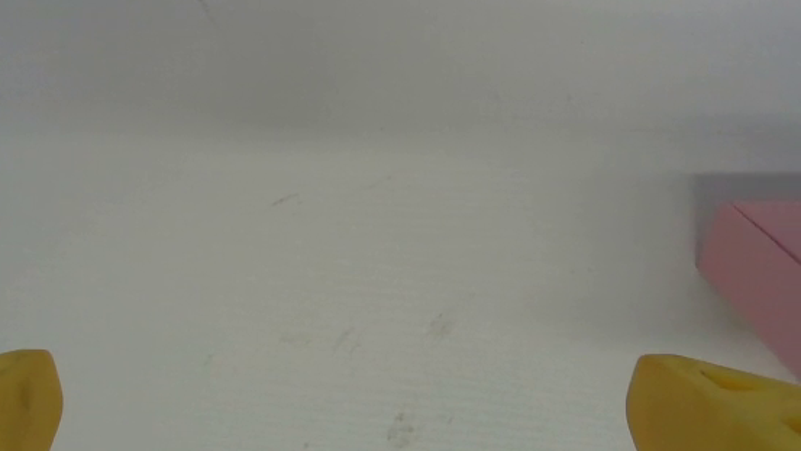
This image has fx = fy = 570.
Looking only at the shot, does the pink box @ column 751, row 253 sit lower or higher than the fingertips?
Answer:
Higher.
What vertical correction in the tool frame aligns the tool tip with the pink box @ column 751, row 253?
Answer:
Down 0.076 m.
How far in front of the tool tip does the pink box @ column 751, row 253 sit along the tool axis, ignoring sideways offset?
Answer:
0.150 m.
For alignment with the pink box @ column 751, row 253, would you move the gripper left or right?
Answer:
Right.
